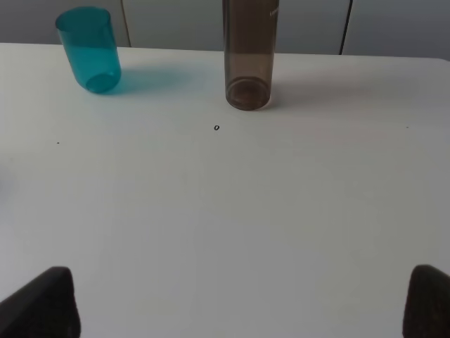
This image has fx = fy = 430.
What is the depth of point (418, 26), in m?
0.721
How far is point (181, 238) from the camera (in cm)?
43.3
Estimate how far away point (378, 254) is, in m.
0.420
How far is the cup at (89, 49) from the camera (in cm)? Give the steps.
Real span ≈ 6.1 cm
Edge pixels: (68, 57), (114, 41)
Span in the image = √((114 - 68)² + (57 - 41)²) = 49 px
Distance = focal length · real span / span in the image = 430 · 6.1 / 49 = 53.5 cm
